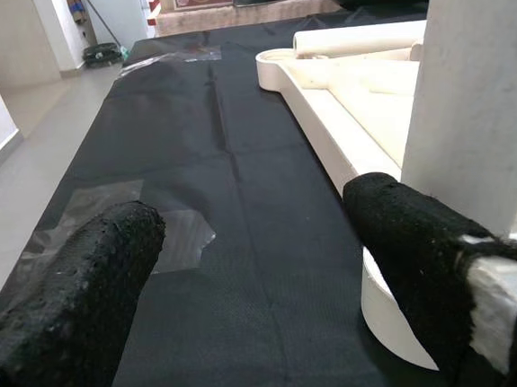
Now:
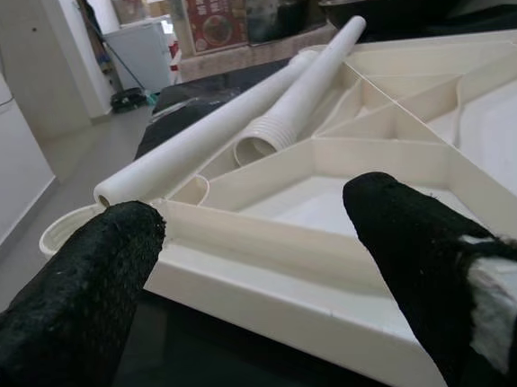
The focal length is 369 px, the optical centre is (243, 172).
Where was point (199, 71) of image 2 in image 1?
[177, 28]
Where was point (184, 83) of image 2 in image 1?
[160, 38]
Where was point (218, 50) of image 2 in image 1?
[199, 8]
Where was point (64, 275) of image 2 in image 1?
on the gripper
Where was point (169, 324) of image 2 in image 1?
hidden
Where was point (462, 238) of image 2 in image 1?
on the gripper
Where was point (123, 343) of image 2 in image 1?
on the gripper
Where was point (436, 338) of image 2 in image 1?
on the gripper
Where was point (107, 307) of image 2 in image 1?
on the gripper
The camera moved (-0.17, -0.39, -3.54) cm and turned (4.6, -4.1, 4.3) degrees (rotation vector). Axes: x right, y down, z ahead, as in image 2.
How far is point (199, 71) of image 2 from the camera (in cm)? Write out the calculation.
In image 1: (177, 28)
Lens distortion: small
Without the rotation = (177, 28) rotated by (-4.6, 4.1, -4.3) degrees = (196, 67)
Parallax in y = 67 - 71 = -4 px, too small to triangulate
Depth: about 116.0 cm
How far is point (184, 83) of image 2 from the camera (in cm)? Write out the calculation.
In image 1: (160, 38)
Lens distortion: small
Without the rotation = (160, 38) rotated by (-4.6, 4.1, -4.3) degrees = (181, 78)
Parallax in y = 78 - 83 = -5 px, too small to triangulate
Depth: about 83.9 cm
